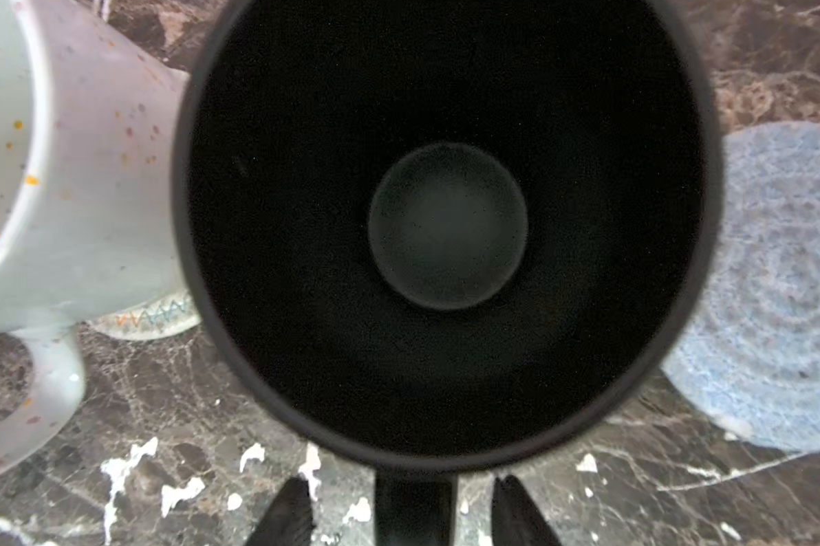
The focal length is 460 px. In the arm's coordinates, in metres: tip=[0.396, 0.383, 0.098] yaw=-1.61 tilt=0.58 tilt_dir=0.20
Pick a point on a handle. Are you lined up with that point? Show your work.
Handle: at (413, 532)
Spot straight below the gripper: (391, 502)
Gap right in the picture ≈ 0.005 m
Gap up in the picture ≈ -0.002 m
Picture right, in the arm's axes = (cos(yaw), sin(yaw)) = (cos(-1.61), sin(-1.61)) = (-0.039, -0.999)
Picture up, in the arm's axes = (-sin(yaw), cos(yaw)) = (0.999, -0.039)
Move = gap right × picture right + gap up × picture up = 0.005 × (-0.039, -0.999) + (-0.002) × (0.999, -0.039) = (-0.002, -0.005) m
Goal = tip + move = (0.396, 0.383) + (-0.002, -0.005) = (0.394, 0.378) m
Distance to move = √((-0.002)² + (-0.005)²) = 0.005 m
Lined up (within 0.02 m)? 0.005 < 0.02, so yes
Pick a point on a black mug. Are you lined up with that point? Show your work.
Black mug: at (444, 168)
Spot straight below the gripper: (391, 502)
Gap right in the picture ≈ 0.009 m
Gap up in the picture ≈ 0.080 m
Picture right, in the arm's axes = (cos(yaw), sin(yaw)) = (cos(-1.61), sin(-1.61)) = (-0.039, -0.999)
Picture up, in the arm's axes = (-sin(yaw), cos(yaw)) = (0.999, -0.039)
Move = gap right × picture right + gap up × picture up = 0.009 × (-0.039, -0.999) + 0.080 × (0.999, -0.039) = (0.080, -0.012) m
Goal = tip + move = (0.396, 0.383) + (0.080, -0.012) = (0.476, 0.371) m
Distance to move = √(0.080² + (-0.012)²) = 0.081 m
Lined up (within 0.02 m)? 0.081 ≥ 0.02, so no
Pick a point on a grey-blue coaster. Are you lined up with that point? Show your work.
Grey-blue coaster: at (819, 291)
Spot straight below the gripper: (391, 502)
Gap right in the picture ≈ 0.134 m
Gap up in the picture ≈ 0.038 m
Picture right, in the arm's axes = (cos(yaw), sin(yaw)) = (cos(-1.61), sin(-1.61)) = (-0.039, -0.999)
Picture up, in the arm's axes = (-sin(yaw), cos(yaw)) = (0.999, -0.039)
Move = gap right × picture right + gap up × picture up = 0.134 × (-0.039, -0.999) + 0.038 × (0.999, -0.039) = (0.033, -0.135) m
Goal = tip + move = (0.396, 0.383) + (0.033, -0.135) = (0.429, 0.248) m
Distance to move = √(0.033² + (-0.135)²) = 0.139 m
Lined up (within 0.02 m)? 0.139 ≥ 0.02, so no
